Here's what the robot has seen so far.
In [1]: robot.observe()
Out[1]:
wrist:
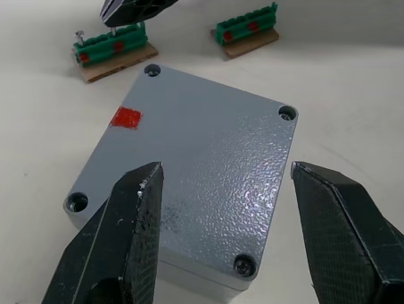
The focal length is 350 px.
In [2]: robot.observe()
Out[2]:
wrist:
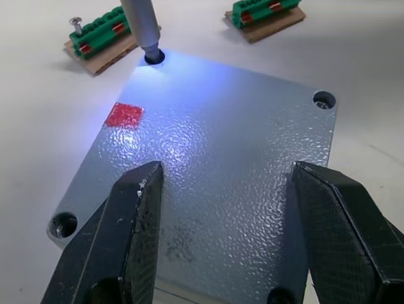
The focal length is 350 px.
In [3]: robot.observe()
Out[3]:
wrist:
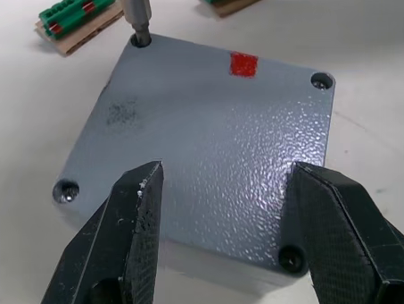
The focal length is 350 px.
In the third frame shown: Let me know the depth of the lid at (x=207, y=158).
10.7 centimetres
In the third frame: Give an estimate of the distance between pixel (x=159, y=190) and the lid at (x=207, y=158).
1.9 centimetres
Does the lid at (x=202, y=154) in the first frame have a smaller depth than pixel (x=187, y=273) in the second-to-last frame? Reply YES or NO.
NO
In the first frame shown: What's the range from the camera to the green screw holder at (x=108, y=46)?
21.9 centimetres
